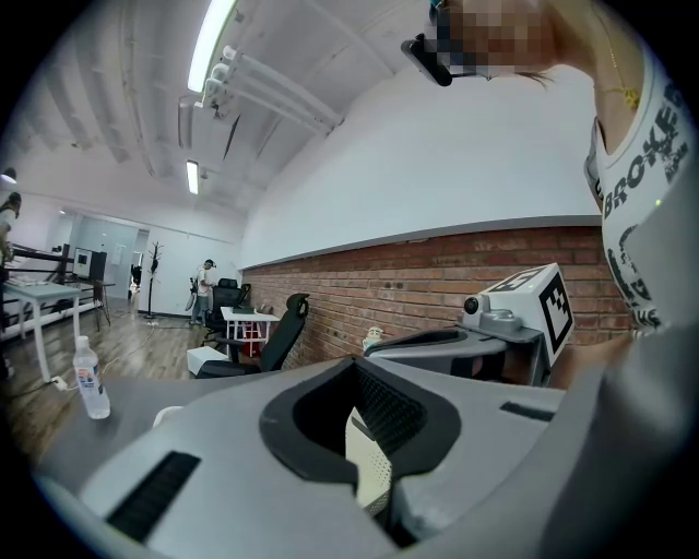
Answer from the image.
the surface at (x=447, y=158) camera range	59 centimeters
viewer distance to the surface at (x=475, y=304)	14 centimeters
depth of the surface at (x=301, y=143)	191 centimeters
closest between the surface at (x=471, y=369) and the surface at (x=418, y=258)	The surface at (x=471, y=369)
